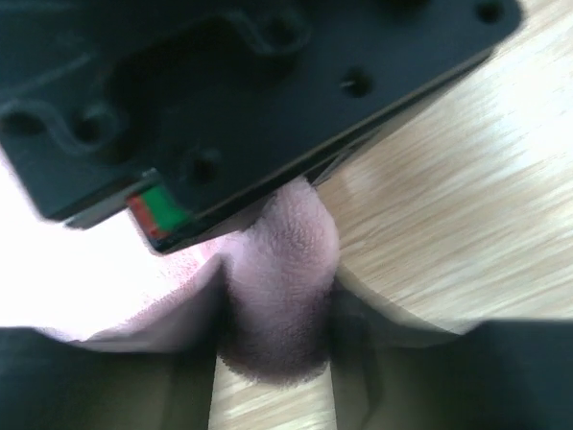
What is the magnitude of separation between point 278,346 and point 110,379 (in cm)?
8.0

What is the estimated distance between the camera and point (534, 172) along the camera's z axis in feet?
0.442

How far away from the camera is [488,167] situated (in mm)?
138

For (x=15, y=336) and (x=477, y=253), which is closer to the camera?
(x=15, y=336)

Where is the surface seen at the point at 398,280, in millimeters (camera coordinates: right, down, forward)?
(46, 27, 153)

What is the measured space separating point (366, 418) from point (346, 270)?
0.080 meters

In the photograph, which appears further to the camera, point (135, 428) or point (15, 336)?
point (135, 428)

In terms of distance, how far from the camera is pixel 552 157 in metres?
0.133

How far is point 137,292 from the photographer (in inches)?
7.39

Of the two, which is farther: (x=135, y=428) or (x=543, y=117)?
(x=543, y=117)

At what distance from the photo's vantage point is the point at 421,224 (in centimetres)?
14.7

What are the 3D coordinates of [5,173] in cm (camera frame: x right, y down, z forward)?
(-15.0, -2.2, 19.9)

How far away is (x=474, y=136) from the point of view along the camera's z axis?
138 mm

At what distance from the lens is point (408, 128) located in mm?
144

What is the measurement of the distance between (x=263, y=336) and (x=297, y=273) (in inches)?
0.94

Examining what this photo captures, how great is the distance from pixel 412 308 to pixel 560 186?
70 mm

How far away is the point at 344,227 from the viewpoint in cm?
15.6

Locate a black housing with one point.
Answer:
(247,96)
